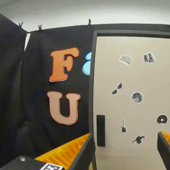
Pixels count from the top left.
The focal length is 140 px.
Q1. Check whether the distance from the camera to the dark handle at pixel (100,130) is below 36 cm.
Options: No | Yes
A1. No

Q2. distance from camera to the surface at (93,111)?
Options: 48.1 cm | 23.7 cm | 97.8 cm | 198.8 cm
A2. 48.1 cm

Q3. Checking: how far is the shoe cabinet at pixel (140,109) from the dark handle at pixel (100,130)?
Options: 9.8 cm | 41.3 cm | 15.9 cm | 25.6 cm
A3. 15.9 cm

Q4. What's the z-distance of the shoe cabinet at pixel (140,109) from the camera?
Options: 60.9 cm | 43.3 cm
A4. 43.3 cm

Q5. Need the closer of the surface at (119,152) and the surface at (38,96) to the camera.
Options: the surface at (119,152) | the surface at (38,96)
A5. the surface at (119,152)

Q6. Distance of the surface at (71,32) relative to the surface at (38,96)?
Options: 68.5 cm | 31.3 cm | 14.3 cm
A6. 68.5 cm

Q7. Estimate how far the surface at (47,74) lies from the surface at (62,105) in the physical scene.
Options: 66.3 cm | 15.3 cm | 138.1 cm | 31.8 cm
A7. 31.8 cm

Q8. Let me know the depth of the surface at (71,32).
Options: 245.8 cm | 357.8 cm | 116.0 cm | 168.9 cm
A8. 116.0 cm

